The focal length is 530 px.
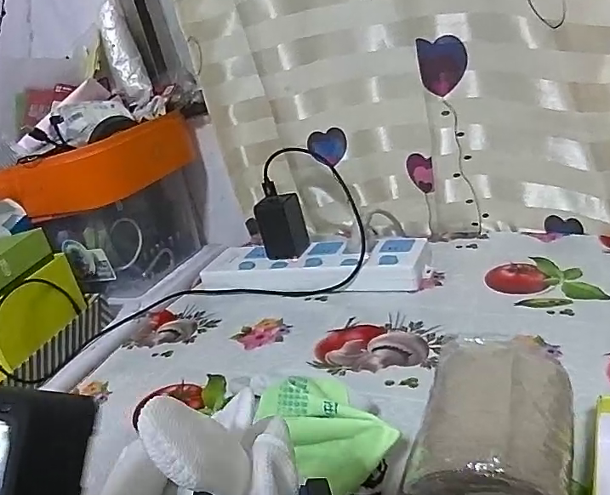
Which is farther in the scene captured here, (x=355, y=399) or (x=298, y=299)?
(x=298, y=299)

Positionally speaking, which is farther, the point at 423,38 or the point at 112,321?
the point at 112,321

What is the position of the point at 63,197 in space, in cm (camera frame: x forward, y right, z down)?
(60.3, -29.5, -7.3)

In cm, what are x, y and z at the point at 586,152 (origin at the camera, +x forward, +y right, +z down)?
(49.3, 29.6, -11.4)

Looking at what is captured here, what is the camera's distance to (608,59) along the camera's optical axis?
44.2cm

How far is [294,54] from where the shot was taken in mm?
578

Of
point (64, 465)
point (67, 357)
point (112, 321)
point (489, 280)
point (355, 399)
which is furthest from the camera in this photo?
point (112, 321)

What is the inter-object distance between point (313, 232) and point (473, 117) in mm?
261

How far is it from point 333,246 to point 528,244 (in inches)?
8.77

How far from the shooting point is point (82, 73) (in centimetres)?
65.2

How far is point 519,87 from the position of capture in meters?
0.488

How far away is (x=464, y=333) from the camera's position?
0.420m

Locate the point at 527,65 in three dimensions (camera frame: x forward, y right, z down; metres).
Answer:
(0.473, 0.221, -0.191)

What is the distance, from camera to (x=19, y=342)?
51.6 cm

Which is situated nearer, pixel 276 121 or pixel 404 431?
pixel 404 431

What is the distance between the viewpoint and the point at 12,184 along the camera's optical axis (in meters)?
0.635

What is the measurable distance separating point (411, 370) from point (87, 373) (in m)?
0.340

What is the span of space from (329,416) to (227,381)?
17.0 cm

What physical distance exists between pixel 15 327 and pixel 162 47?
0.447m

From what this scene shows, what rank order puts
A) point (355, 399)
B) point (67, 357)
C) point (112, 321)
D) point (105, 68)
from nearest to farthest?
1. point (355, 399)
2. point (67, 357)
3. point (112, 321)
4. point (105, 68)

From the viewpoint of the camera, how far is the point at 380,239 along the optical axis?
58.1cm

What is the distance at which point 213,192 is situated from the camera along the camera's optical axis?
0.757 m

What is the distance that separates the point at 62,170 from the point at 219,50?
0.796ft
